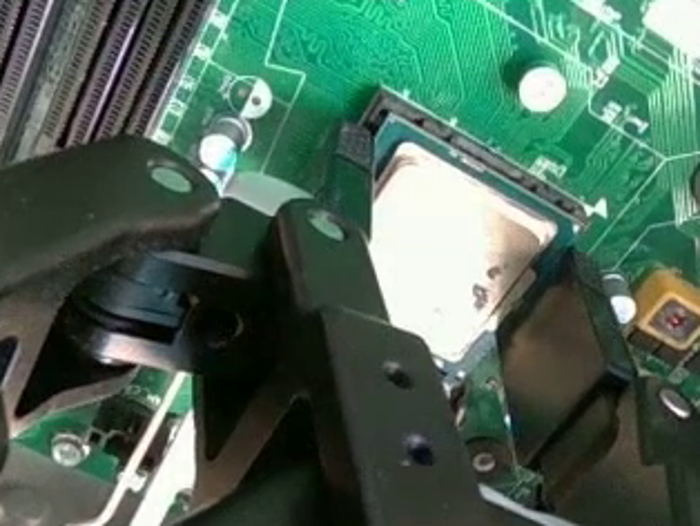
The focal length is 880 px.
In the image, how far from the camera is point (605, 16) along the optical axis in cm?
13.6

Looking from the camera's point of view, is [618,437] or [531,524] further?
[618,437]

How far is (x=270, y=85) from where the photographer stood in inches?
5.75

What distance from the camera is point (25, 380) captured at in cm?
9.4

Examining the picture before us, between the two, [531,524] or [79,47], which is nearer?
[531,524]

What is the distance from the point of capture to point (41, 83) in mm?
145

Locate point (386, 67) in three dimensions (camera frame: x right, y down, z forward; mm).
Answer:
(6, -31, 143)

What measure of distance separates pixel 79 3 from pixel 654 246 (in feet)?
0.338

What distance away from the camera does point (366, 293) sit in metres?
0.104

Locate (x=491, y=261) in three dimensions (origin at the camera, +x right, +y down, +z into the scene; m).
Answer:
(0.024, 0.000, 0.152)

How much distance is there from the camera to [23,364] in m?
0.092

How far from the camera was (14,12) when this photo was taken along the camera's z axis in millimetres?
138

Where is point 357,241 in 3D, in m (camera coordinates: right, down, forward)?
(0.001, -0.003, 0.114)

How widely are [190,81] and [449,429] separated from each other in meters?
0.084

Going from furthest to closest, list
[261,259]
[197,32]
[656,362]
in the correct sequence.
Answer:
[656,362]
[197,32]
[261,259]

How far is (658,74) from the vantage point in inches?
5.50

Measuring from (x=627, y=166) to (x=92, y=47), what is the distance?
0.289 feet

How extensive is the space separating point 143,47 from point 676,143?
0.285 feet

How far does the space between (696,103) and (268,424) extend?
90 millimetres

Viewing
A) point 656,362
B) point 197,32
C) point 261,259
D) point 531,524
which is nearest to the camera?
point 531,524

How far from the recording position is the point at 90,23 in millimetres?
138

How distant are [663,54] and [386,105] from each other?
4.4 centimetres
